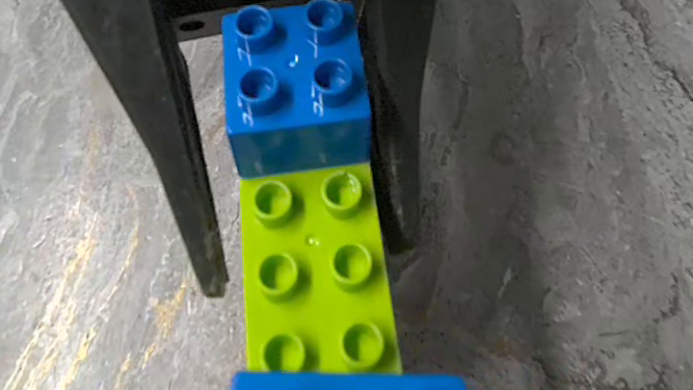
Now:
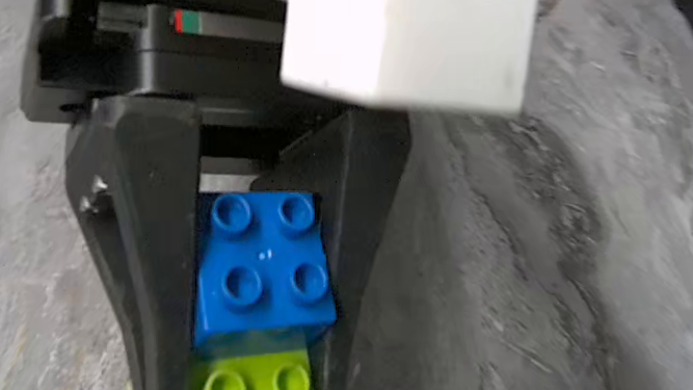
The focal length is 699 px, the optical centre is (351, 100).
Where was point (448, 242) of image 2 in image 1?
[624, 126]
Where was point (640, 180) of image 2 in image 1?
out of view
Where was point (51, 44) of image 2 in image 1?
moved
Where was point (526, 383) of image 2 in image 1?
out of view
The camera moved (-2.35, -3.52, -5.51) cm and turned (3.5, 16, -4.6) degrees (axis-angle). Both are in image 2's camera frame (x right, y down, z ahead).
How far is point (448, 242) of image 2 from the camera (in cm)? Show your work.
Match in image 1: (624, 126)
Lens distortion: small, but non-square pixels can throw off triangulation
Depth ≈ 36.8 cm
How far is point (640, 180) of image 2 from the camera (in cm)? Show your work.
Match in image 1: out of view, so can't triangulate
Depth ≈ 43.1 cm
